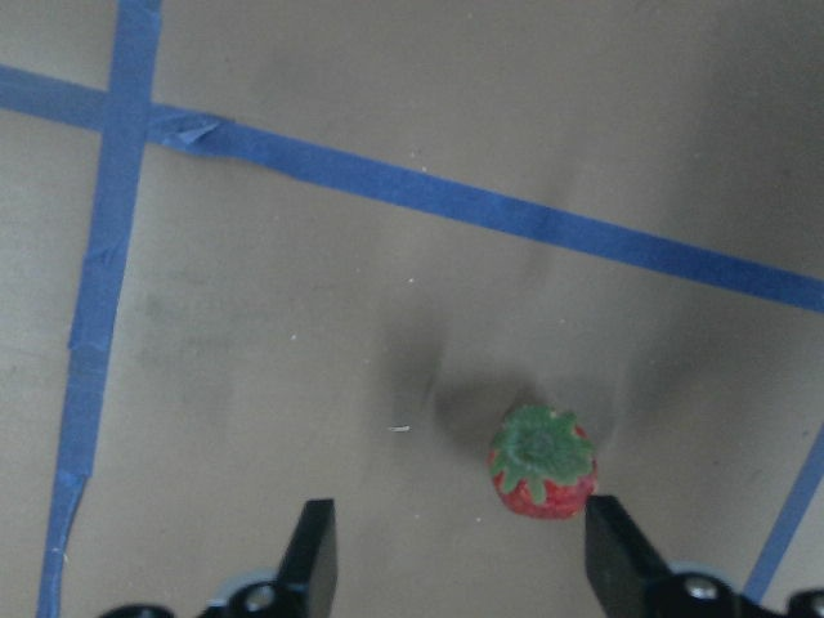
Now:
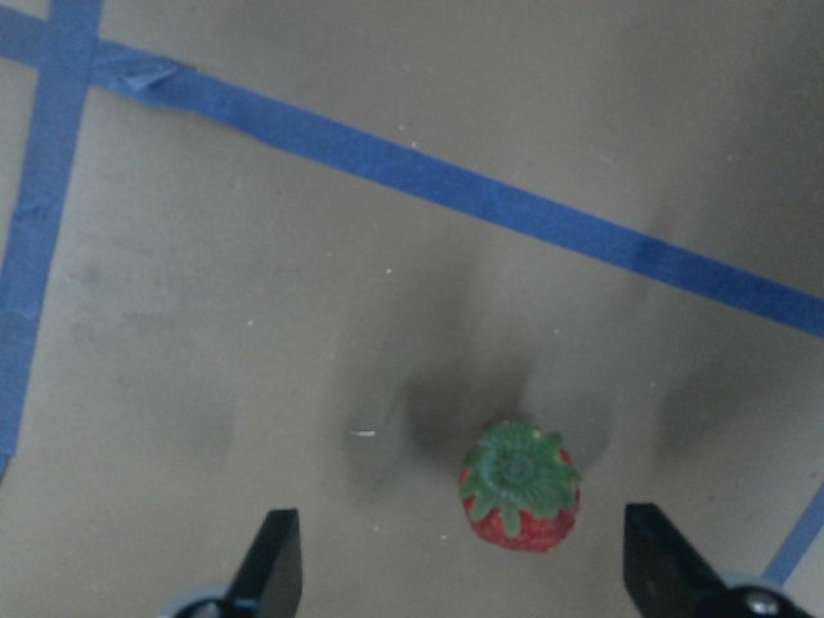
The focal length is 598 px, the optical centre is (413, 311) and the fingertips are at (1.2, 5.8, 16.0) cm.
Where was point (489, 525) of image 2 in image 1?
[518, 496]
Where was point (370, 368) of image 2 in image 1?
[401, 369]
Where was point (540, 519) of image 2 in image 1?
[563, 487]
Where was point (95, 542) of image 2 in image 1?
[166, 551]
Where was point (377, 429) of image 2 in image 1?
[411, 424]
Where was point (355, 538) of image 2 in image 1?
[399, 527]
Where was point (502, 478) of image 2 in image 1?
[526, 453]
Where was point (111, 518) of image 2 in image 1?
[178, 527]
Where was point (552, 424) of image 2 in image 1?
[566, 404]
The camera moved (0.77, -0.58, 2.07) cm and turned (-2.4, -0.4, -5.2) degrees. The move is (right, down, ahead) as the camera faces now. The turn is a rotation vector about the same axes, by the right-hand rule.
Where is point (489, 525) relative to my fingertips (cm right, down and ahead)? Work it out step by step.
In image 1: (518, 496)
Lens distortion: small
Without the rotation = (518, 496) rotated by (2.4, 0.4, 5.2) degrees = (505, 478)
Parallax in y = 478 − 525 = -47 px
Pixels from centre = 478 − 311 = 167 px
Depth = (focal length × move down − pixels from centre × move ahead) ÷ parallax = (598 × (-0.58) − 167 × 2.07) ÷ (-47) = (-346.84 − 345.69) ÷ (-47) = -692.53 ÷ (-47) = 14.7 cm
Right of the camera = (x − centre x) × depth ÷ focal length = (489 − 413) × 14.7 ÷ 598 = 1.9 cm
Down from the camera = (y − centre y) × depth ÷ focal length = (525 − 311) × 14.7 ÷ 598 = 5.3 cm
Offset = (right, down, depth) − fingertips = (1.9, 5.3, 14.7) − (1.2, 5.8, 16.0) = (0.7, -0.5, -1.3) cm
Between the fingers? yes
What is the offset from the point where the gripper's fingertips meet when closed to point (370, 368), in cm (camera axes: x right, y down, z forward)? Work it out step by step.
In image 1: (401, 369)
Lens distortion: small
Without the rotation = (401, 369) rotated by (2.4, 0.4, 5.2) degrees = (401, 343)
Parallax in x = 401 − 370 = 31 px
Pixels from centre = 401 − 413 = -12 px
Depth = (focal length × move right − pixels from centre × move ahead) ÷ parallax = (598 × 0.77 − (-12) × 2.07) ÷ 31 = (460.46 − (-24.84)) ÷ 31 = 485.3 ÷ 31 = 15.7 cm
Right of the camera = (x − centre x) × depth ÷ focal length = (370 − 413) × 15.7 ÷ 598 = -1.1 cm
Down from the camera = (y − centre y) × depth ÷ focal length = (368 − 311) × 15.7 ÷ 598 = 1.5 cm
Offset = (right, down, depth) − fingertips = (-1.1, 1.5, 15.7) − (1.2, 5.8, 16.0) = (-2.3, -4.3, -0.3) cm
Between the fingers? no
